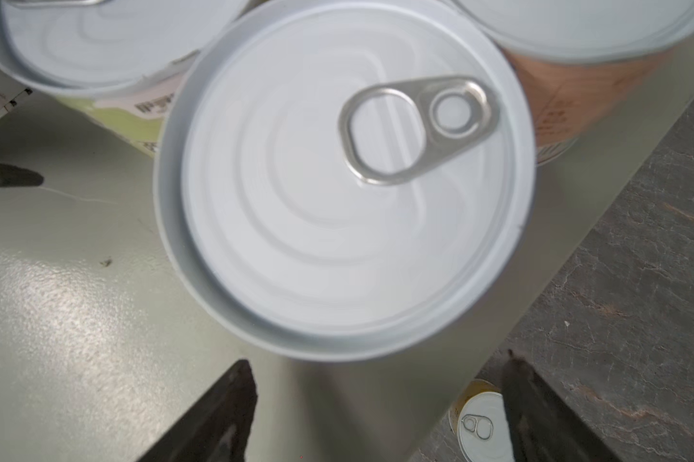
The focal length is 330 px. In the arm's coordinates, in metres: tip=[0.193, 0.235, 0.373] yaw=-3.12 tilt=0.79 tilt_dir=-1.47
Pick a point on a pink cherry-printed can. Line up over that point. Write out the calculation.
Pink cherry-printed can: at (342, 166)
Where the gripper would land: (377, 369)
Offset right in the image ≈ -0.003 m
Offset up in the image ≈ 0.044 m
Image right, in the arm's axes = (cos(yaw), sin(yaw)) = (cos(-3.12), sin(-3.12)) = (-1.000, -0.022)
Image up, in the arm's axes = (-sin(yaw), cos(yaw)) = (0.022, -1.000)
Move = offset right × image right + offset up × image up = -0.003 × (-1.000, -0.022) + 0.044 × (0.022, -1.000) = (0.004, -0.044) m
New position = tip + move = (0.193, 0.235) + (0.004, -0.044) = (0.197, 0.191) m
Distance to move = √(0.004² + (-0.044)²) = 0.044 m
Already lined up (within 0.02 m)? 0.044 ≥ 0.02, so no
